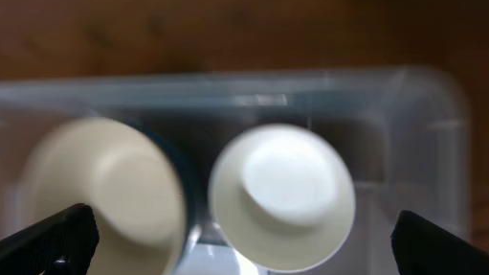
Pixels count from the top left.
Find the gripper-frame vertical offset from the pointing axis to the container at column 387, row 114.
Down by 4.8 cm

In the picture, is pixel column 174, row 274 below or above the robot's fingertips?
Below

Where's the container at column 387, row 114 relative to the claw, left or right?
Right

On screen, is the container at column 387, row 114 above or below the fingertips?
Above

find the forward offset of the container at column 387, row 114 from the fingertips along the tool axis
20.3 cm

